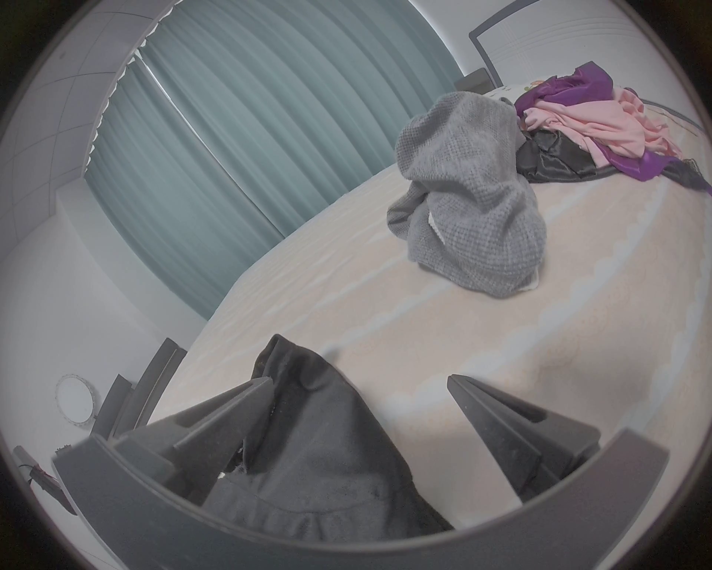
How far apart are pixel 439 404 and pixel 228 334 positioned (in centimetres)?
49.2

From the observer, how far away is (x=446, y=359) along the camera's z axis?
0.359ft

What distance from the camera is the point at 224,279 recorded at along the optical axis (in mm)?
1684

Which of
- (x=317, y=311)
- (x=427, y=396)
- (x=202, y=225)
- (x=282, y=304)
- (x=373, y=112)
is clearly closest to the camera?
(x=427, y=396)

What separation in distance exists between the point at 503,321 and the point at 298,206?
1.419 metres

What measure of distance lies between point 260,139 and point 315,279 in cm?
129.5

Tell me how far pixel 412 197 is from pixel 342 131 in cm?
117.7

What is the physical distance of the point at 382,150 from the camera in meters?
1.097

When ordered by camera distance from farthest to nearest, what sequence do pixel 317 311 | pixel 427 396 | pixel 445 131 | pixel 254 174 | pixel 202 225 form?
1. pixel 202 225
2. pixel 254 174
3. pixel 317 311
4. pixel 445 131
5. pixel 427 396

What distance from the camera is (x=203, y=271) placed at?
64.05 inches

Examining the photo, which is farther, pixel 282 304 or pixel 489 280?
pixel 282 304

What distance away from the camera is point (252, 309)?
1.426 feet

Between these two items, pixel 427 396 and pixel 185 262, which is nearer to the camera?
pixel 427 396

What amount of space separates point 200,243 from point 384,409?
79.24 inches

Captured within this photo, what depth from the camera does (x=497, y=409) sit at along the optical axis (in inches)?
2.08

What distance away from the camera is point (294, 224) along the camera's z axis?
53.94 inches

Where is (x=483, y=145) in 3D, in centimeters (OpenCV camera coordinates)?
(9.3, -10.1, 10.4)

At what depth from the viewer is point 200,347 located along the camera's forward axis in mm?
543

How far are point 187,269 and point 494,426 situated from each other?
2387mm

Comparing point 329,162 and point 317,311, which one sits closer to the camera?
point 317,311

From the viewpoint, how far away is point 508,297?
0.109 metres

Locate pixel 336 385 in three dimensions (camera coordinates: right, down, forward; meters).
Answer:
(-0.014, 0.073, 0.130)

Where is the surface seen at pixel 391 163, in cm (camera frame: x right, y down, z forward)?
(24.2, -80.7, 114.6)
